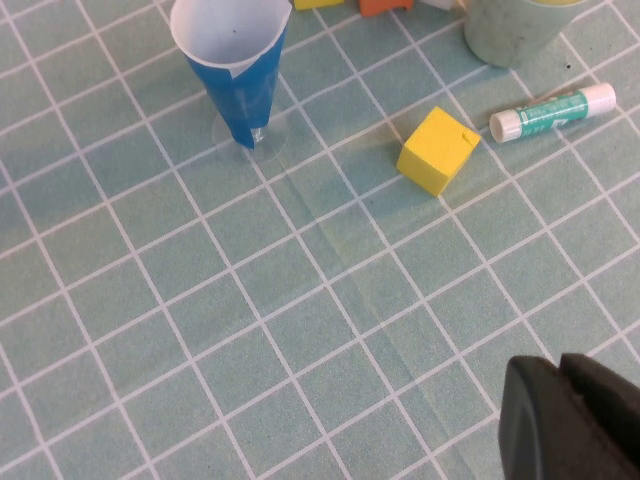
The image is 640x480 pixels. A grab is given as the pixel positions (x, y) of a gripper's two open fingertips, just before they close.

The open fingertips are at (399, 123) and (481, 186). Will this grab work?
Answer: Yes

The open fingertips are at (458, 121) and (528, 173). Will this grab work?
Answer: No

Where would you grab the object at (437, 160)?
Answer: [[399, 136], [469, 187]]

